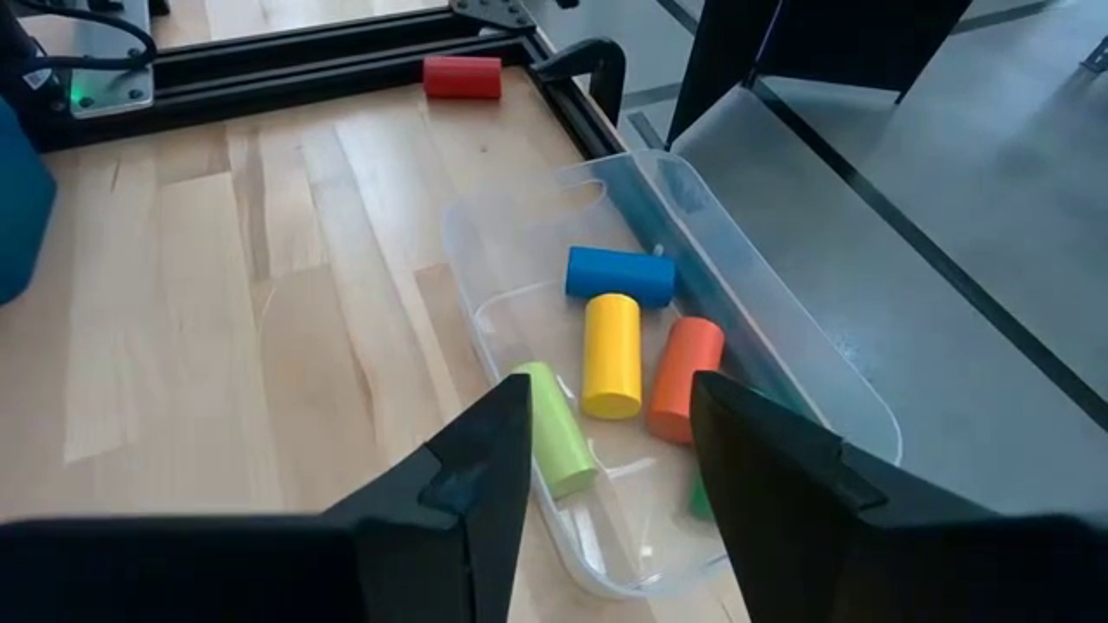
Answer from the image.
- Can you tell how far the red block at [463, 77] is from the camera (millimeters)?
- 439 millimeters.
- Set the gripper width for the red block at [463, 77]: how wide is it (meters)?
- 0.032 meters.
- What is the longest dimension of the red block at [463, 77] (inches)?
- 2.4 inches.
